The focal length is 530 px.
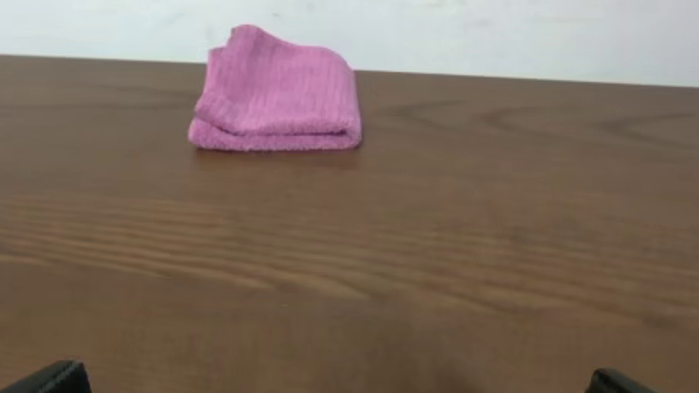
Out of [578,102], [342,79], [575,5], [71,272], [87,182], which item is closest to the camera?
[71,272]

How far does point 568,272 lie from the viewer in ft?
1.14

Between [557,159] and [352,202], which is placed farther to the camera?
[557,159]

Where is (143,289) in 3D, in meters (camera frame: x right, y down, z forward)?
(-0.132, 0.059, 0.333)

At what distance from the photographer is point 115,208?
40.3cm

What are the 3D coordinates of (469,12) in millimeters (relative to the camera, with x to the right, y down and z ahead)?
(134, -208, 608)

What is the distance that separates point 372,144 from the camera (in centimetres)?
48.1

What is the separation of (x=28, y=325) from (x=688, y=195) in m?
0.47

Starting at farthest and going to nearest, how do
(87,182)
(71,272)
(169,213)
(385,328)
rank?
(87,182) → (169,213) → (71,272) → (385,328)

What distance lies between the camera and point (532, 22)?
0.60 meters

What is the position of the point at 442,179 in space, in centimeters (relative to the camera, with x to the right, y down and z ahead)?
(7.5, -1.4, 43.6)

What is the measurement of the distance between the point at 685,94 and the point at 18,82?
29.23 inches

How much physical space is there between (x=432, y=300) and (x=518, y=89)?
1.106 feet

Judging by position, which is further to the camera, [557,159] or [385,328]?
[557,159]

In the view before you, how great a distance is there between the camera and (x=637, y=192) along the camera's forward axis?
1.380 feet

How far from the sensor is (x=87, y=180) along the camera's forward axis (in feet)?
1.42

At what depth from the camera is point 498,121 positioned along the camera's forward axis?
1.694 ft

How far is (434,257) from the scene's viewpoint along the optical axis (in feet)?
1.18

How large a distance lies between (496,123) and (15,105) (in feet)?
1.64

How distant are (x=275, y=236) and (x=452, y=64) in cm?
36.7

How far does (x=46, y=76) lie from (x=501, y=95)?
20.65 inches

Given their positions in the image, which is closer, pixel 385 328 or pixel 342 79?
pixel 385 328

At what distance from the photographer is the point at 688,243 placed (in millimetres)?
371
